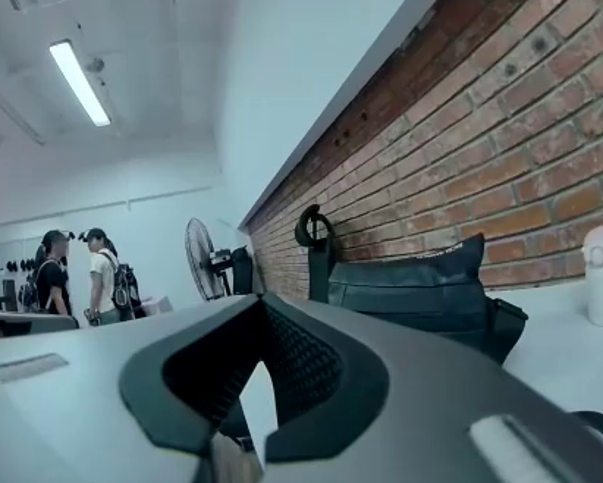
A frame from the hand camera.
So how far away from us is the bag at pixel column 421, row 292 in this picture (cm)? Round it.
Somewhere near 32 cm.
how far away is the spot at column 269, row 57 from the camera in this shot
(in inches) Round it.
It's 33 in away.
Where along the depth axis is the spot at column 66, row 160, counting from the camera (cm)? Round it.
It's 203 cm away.
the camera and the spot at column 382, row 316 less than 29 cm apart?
Nope
